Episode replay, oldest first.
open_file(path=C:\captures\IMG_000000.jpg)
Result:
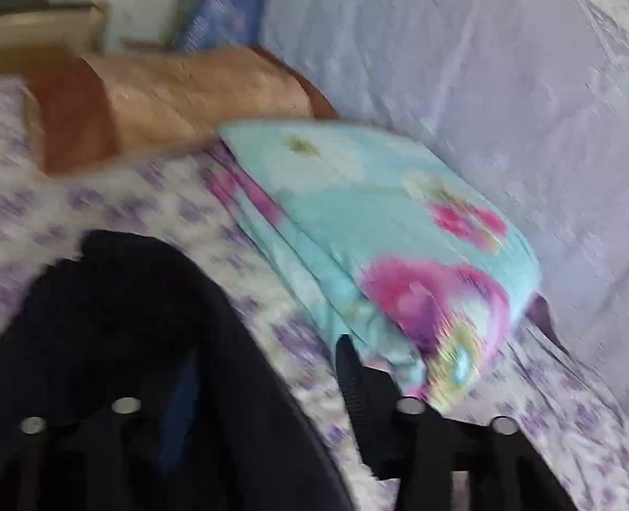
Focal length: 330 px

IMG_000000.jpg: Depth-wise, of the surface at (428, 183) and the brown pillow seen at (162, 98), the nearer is the brown pillow seen at (162, 98).
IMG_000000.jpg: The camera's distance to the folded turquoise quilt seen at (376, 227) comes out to 0.378 metres.
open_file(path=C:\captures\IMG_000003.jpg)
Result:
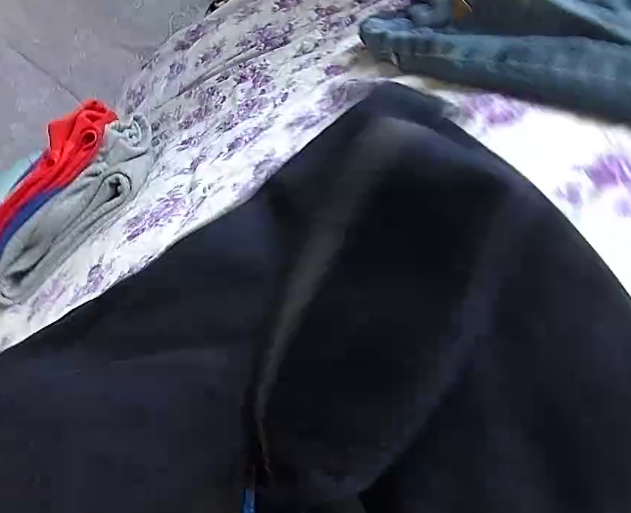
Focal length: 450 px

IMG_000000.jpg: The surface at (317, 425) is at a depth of 0.286 metres.
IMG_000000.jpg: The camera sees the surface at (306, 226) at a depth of 0.365 metres.
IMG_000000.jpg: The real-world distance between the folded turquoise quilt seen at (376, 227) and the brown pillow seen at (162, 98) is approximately 0.378 metres.
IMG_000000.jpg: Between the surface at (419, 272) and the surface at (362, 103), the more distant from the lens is the surface at (362, 103).
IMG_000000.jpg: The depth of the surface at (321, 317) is 0.348 metres.
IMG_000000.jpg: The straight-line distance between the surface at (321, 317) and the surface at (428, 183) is 0.305 metres.
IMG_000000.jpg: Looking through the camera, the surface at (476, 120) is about 0.526 metres away.
